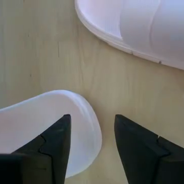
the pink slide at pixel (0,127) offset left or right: 3 in left
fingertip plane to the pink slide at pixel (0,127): 2 in
